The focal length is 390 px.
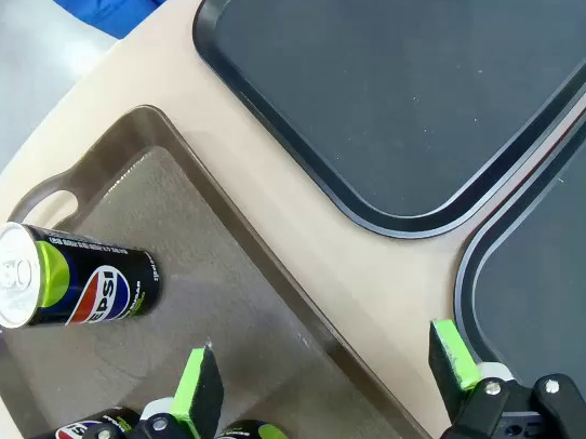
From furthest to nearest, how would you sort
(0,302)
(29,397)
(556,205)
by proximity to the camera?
(29,397) > (556,205) > (0,302)

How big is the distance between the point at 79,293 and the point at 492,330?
242mm

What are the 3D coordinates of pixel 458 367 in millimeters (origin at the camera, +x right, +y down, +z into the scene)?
(47, 42, 99)

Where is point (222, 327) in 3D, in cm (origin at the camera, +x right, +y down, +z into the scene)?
(-4.7, 7.1, 25.0)

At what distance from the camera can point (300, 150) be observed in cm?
25.7

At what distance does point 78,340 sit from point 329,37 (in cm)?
30.3

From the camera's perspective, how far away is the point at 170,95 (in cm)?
28.5

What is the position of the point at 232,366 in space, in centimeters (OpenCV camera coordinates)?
(-4.0, 9.7, 24.5)

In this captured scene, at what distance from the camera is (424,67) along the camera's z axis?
24.9cm

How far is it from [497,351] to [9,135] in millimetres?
1277

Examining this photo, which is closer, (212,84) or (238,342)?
(238,342)

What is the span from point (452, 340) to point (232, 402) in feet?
0.591

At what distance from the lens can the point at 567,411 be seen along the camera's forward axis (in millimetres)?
70

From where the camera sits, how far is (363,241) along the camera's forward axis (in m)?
0.244

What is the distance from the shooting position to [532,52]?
0.235 m

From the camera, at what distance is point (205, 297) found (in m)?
0.254

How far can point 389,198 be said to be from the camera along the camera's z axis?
0.798 feet

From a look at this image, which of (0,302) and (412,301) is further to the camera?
(412,301)

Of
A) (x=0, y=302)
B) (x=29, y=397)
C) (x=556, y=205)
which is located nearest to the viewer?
(x=0, y=302)

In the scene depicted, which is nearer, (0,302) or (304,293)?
(0,302)

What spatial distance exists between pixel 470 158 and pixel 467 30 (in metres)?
0.101

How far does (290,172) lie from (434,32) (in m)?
0.148

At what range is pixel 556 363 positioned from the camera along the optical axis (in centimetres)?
20.8
